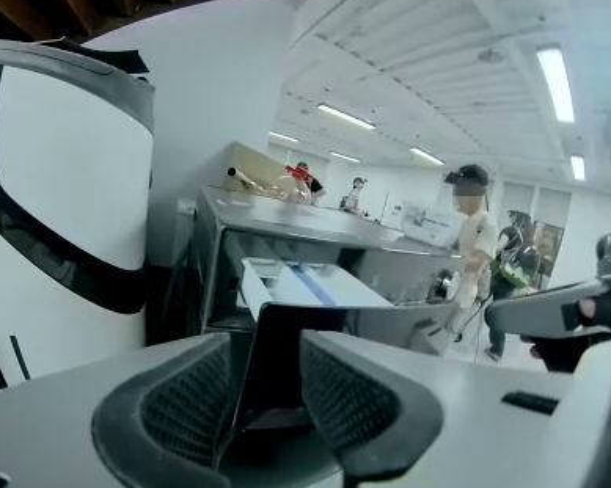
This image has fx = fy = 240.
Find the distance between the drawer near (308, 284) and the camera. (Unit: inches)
Estimated at 11.7 in.

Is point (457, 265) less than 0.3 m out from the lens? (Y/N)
N

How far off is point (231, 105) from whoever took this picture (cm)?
Its depth is about 144.4 cm.

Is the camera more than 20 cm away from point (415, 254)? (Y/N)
Y

